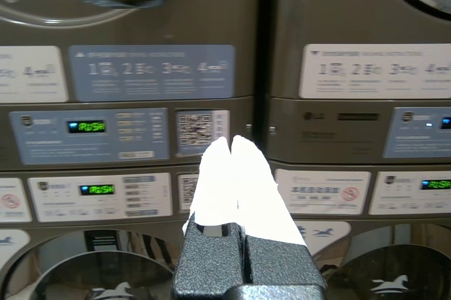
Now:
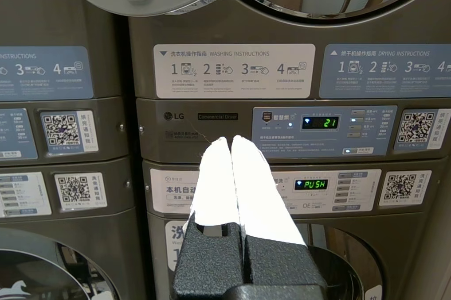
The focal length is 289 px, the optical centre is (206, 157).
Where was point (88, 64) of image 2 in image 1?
[232, 63]
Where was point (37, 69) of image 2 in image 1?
[184, 67]
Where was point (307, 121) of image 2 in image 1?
[446, 121]
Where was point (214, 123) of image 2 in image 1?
[353, 123]
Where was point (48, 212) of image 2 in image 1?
[169, 213]
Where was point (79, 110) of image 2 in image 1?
[216, 110]
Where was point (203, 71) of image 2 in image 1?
[351, 72]
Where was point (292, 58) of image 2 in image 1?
[443, 58]
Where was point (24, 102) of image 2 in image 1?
[163, 101]
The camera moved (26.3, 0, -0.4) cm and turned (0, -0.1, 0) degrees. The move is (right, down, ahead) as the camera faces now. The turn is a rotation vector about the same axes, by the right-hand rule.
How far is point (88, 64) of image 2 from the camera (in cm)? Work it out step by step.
In image 1: (232, 63)
Lens distortion: small
With the camera's turn undone = (232, 63) rotated by (0, 0.1, 0) degrees = (233, 63)
Parallax in x = 233 − 88 = 145 px
Pixels from centre = 233 − 206 = 27 px
Depth = (focal length × move right − pixels from centre × move ahead) / parallax = (289 × 26.3 − 27 × (-0.4)) / 145 = (7600.7 − (-10.8)) / 145 = 7611.5 / 145 = 52.5 cm
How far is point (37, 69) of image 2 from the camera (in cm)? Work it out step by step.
In image 1: (184, 67)
Lens distortion: small
With the camera's turn undone = (184, 67) rotated by (0, 0.1, 0) degrees = (185, 67)
Parallax in x = 185 − 37 = 148 px
Pixels from centre = 185 − 206 = -21 px
Depth = (focal length × move right − pixels from centre × move ahead) / parallax = (289 × 26.3 − (-21) × (-0.4)) / 148 = (7600.7 − 8.4) / 148 = 7592.3 / 148 = 51.3 cm
